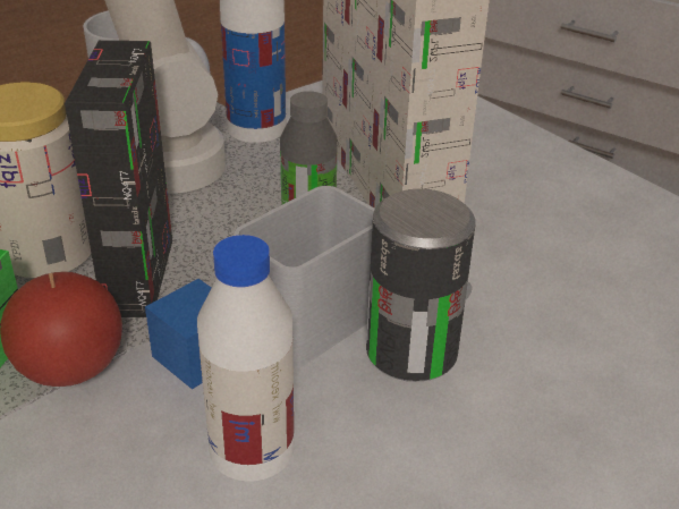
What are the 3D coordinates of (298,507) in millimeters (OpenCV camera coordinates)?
(-24, 151, 536)

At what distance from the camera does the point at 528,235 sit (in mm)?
772

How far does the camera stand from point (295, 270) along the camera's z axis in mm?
582

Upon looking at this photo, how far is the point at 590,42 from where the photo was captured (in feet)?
5.411

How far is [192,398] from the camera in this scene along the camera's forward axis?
1.992 ft

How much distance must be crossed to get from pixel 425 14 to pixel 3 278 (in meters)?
0.342

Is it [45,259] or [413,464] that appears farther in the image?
[45,259]

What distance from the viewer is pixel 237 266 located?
470mm

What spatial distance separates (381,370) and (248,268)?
18.8cm

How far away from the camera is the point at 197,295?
24.55 inches

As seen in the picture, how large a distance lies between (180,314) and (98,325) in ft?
0.184

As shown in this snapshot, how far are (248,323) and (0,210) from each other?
277 mm

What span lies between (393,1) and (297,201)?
6.43 inches

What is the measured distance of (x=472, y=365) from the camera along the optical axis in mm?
639

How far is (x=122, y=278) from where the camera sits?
2.121 ft

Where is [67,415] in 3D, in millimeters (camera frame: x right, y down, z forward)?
(-180, 106, 592)

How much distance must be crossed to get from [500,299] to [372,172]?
162mm

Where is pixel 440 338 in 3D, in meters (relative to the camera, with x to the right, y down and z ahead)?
(0.067, 0.056, 0.600)

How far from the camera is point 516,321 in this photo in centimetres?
67.9
